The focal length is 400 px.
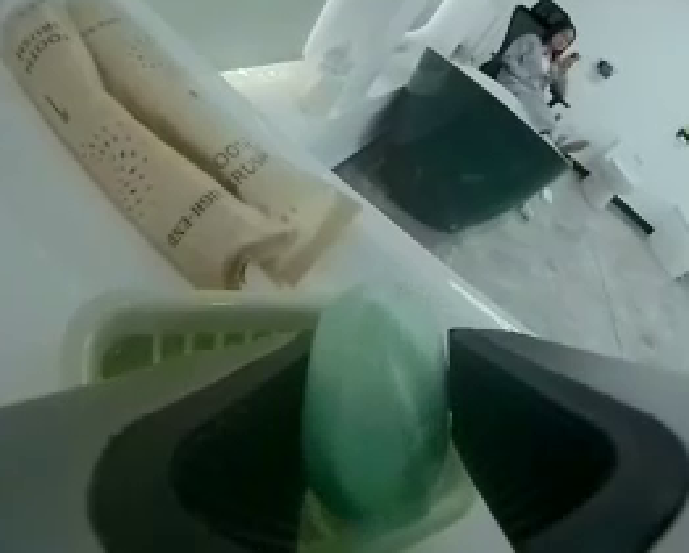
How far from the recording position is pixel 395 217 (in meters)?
1.619

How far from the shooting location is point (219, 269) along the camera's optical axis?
148 millimetres

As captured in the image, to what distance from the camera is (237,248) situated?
0.150 m

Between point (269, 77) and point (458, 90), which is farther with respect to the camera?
point (458, 90)

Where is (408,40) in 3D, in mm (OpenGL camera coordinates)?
(276, 1038, -1537)

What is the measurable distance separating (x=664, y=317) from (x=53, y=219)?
332.7 cm

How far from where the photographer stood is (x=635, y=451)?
0.168 feet

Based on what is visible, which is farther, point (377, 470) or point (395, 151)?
point (395, 151)

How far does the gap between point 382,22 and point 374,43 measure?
0.187 ft

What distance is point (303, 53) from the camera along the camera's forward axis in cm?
93.8

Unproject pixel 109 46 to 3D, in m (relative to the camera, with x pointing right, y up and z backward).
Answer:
(-0.123, 0.105, -0.164)

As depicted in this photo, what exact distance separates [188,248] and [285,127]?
78.8cm

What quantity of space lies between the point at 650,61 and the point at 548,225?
6.600 ft

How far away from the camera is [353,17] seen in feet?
2.699

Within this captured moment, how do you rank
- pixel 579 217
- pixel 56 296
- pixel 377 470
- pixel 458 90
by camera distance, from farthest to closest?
pixel 579 217, pixel 458 90, pixel 56 296, pixel 377 470

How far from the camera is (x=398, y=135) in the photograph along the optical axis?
1.459 m

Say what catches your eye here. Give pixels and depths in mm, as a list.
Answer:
- dish (148, 341): 117 mm

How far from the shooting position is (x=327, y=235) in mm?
180
